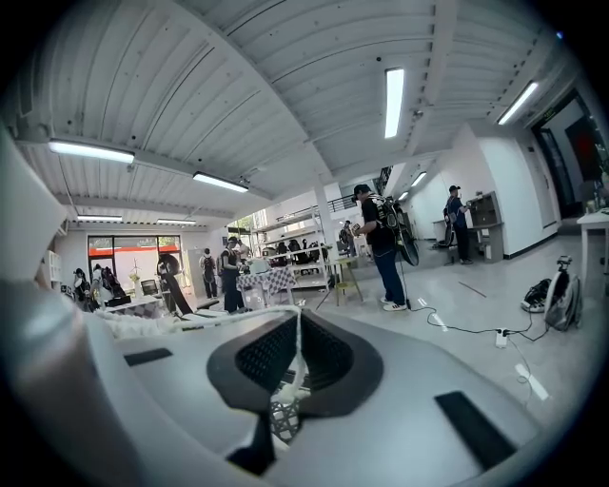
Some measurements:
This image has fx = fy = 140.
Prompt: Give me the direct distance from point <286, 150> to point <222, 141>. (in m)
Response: 1.15

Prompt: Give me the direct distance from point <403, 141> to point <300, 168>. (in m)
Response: 2.52

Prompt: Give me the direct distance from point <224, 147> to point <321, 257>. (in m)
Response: 2.85

